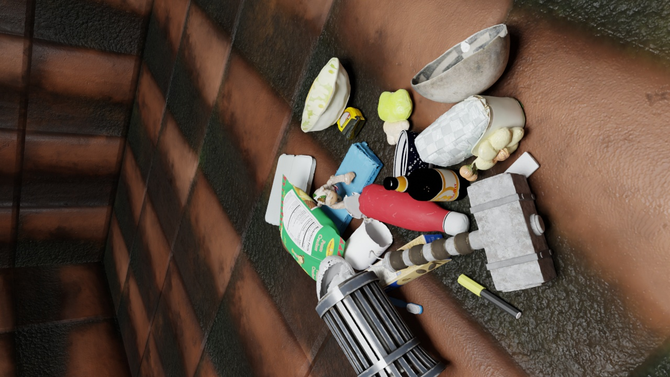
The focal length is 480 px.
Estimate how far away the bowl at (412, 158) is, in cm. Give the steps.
Edges: (407, 130), (407, 175)
Actual span ≈ 8.8 cm
Span in the image = 175 - 130 = 45 px
Depth = focal length * actual span / span in the image = 480 * 8.8 / 45 = 93.9 cm
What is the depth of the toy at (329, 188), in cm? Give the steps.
Edges: (317, 205), (354, 173)
Actual span ≈ 10.9 cm
Span in the image = sqrt((354 - 317)^2 + (205 - 173)^2) = 49 px
Depth = focal length * actual span / span in the image = 480 * 10.9 / 49 = 106.8 cm
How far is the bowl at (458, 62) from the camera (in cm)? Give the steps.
Edges: (412, 89), (508, 31)
Actual span ≈ 18.9 cm
Span in the image = sqrt((508 - 412)^2 + (89 - 31)^2) = 112 px
Depth = focal length * actual span / span in the image = 480 * 18.9 / 112 = 81.0 cm
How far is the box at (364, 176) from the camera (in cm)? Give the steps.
Edges: (370, 149), (331, 219)
Actual span ≈ 19.1 cm
Span in the image = sqrt((370 - 331)^2 + (219 - 149)^2) = 80 px
Depth = focal length * actual span / span in the image = 480 * 19.1 / 80 = 114.6 cm
